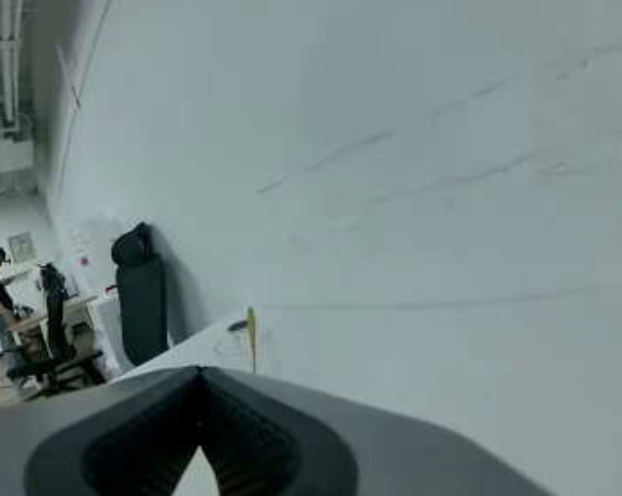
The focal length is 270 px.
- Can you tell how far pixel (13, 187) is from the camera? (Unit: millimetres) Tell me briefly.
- It's roughly 2682 mm from the lens.
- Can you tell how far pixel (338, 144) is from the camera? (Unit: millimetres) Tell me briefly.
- It's roughly 517 mm from the lens.
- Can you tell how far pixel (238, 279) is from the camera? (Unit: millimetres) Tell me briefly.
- It's roughly 812 mm from the lens.
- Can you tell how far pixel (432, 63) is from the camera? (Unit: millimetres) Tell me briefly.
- It's roughly 387 mm from the lens.
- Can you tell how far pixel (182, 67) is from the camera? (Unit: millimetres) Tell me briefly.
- It's roughly 643 mm from the lens.
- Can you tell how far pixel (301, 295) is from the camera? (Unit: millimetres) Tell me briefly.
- It's roughly 691 mm from the lens.
